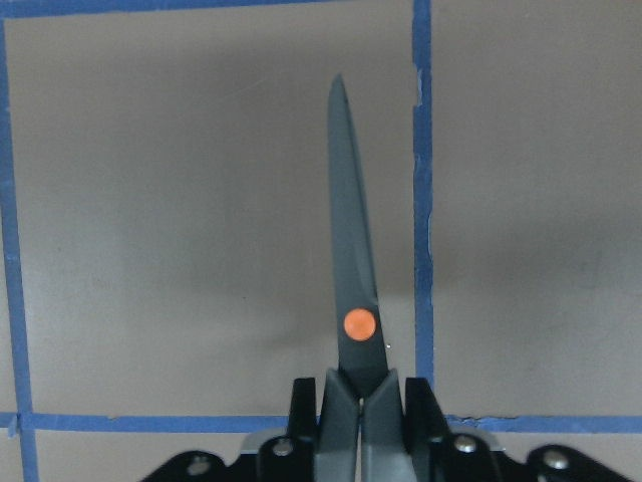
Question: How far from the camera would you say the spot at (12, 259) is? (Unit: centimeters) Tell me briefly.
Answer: The range from the camera to the spot at (12, 259) is 27.2 cm.

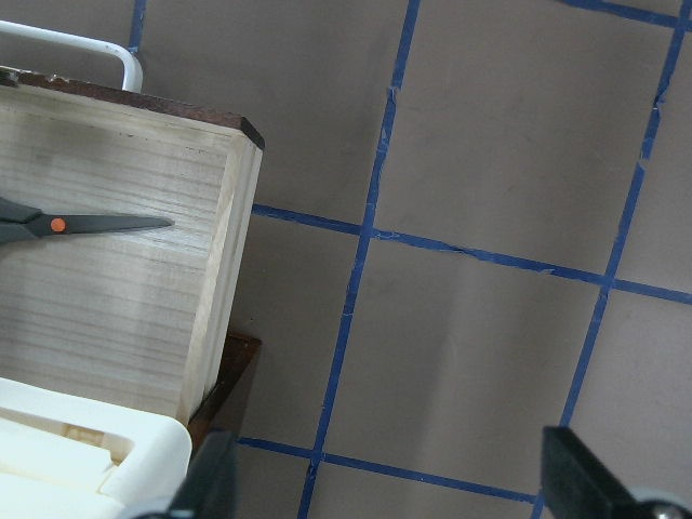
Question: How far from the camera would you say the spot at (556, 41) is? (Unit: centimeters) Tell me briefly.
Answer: The range from the camera to the spot at (556, 41) is 45.0 cm.

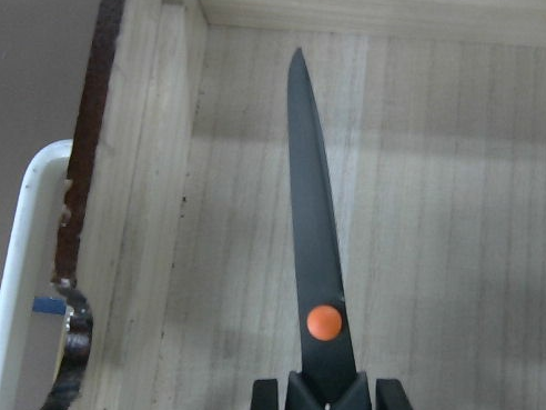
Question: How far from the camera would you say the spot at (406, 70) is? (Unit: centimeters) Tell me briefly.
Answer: The range from the camera to the spot at (406, 70) is 25.2 cm.

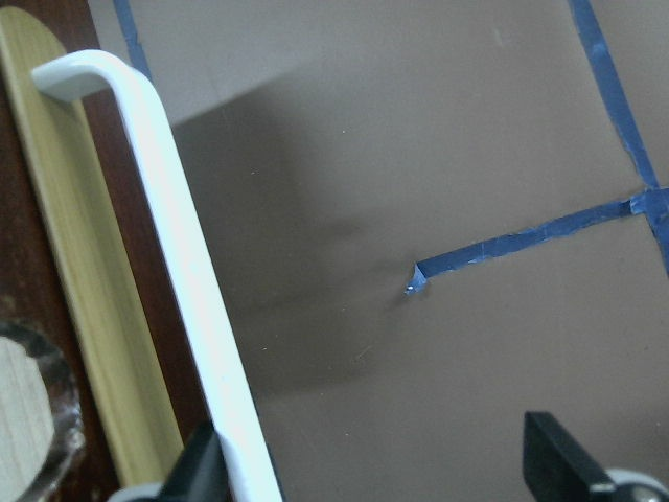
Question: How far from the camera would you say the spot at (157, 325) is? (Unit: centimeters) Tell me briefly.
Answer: The range from the camera to the spot at (157, 325) is 17.1 cm.

